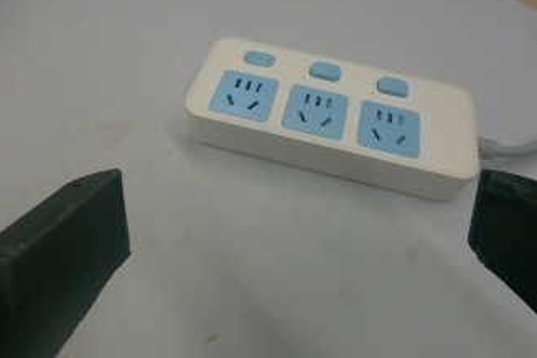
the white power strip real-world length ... 163 mm
